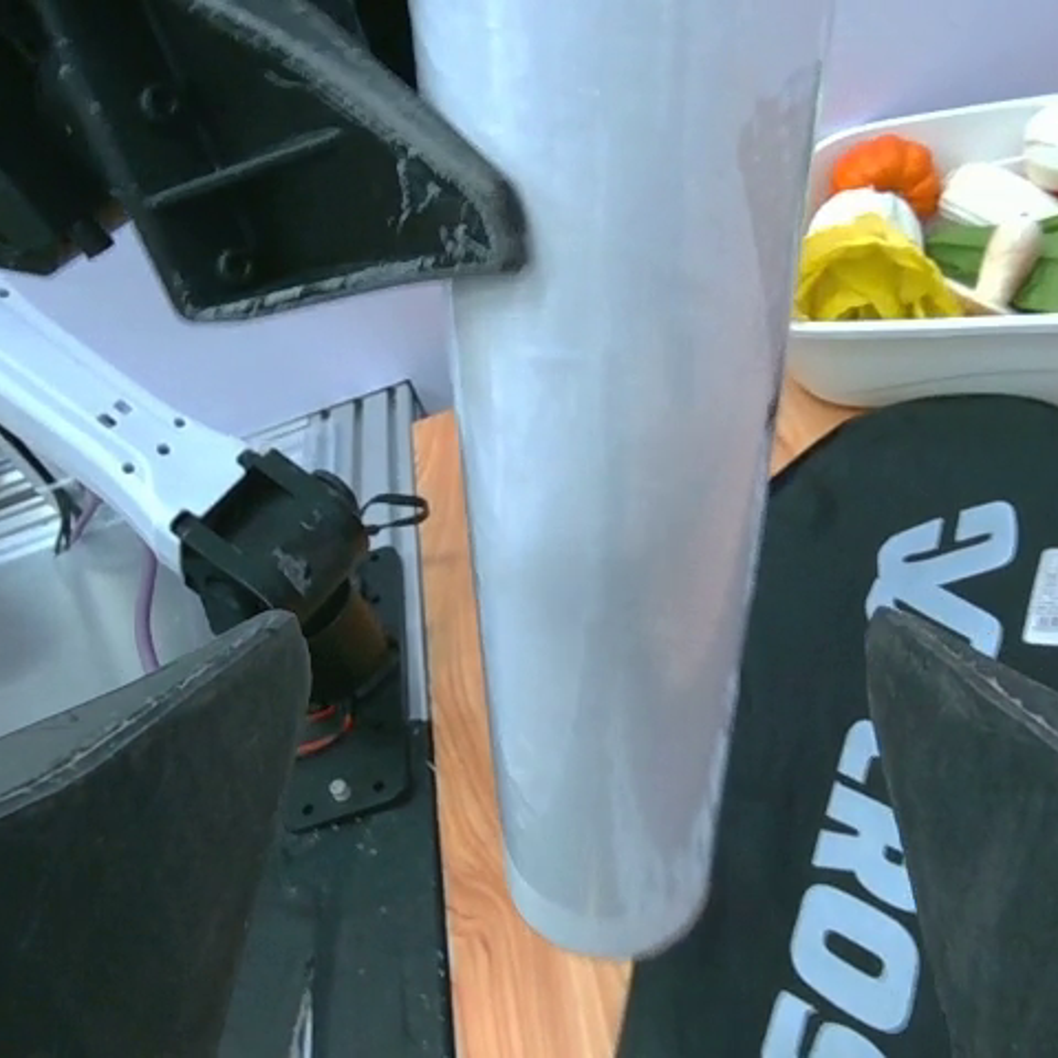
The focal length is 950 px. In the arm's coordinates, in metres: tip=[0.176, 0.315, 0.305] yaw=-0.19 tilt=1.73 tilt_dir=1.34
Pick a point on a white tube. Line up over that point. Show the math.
White tube: at (635, 104)
Spot straight below the gripper: below the picture
Offset right in the picture ≈ 0.030 m
Offset up in the picture ≈ 0.025 m
Picture right, in the arm's axes = (cos(yaw), sin(yaw)) = (cos(-0.19), sin(-0.19)) = (0.982, -0.189)
Picture up, in the arm's axes = (-sin(yaw), cos(yaw)) = (0.189, 0.982)
Move = offset right × picture right + offset up × picture up = 0.030 × (0.982, -0.189) + 0.025 × (0.189, 0.982) = (0.034, 0.019) m
Goal = tip + move = (0.176, 0.315) + (0.034, 0.019) = (0.210, 0.334) m
Length of the move = √(0.034² + 0.019²) = 0.039 m
Lined up before the move (within 0.02 m)? 0.039 ≥ 0.02, so no
